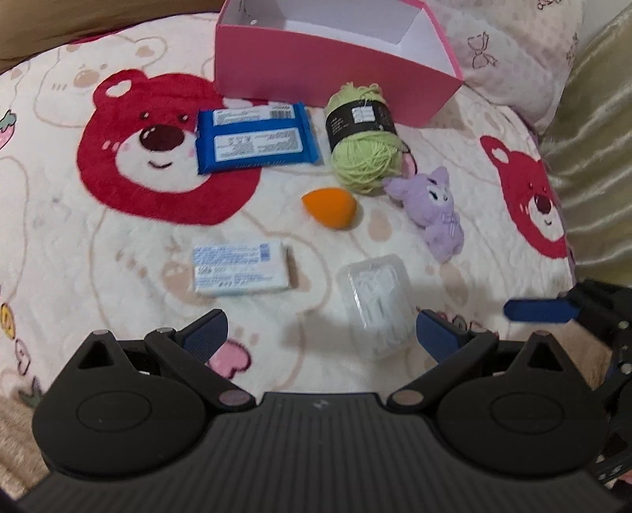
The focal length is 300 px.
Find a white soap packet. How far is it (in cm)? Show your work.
Position in the image: (239, 268)
Endpoints: (194, 271), (287, 266)
Size in pixels = √((287 - 194)² + (271 - 266)²) = 93 px
Actual size ≈ 8.0 cm
Distance from the camera = focal length × actual size / size in pixels = 300 × 8.0 / 93 = 25.8 cm
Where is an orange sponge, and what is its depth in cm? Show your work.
Position in the image: (330, 207)
Endpoints: (304, 208), (358, 208)
Size in pixels = 358 - 304 = 54 px
Actual size ≈ 5.2 cm
Distance from the camera = focal length × actual size / size in pixels = 300 × 5.2 / 54 = 28.9 cm
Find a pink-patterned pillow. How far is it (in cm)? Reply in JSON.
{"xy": [513, 51], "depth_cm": 37.1}
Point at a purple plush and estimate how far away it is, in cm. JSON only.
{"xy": [434, 213], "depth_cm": 29.1}
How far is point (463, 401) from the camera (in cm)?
5.4
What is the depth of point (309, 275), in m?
0.28
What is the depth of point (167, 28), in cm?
31.8
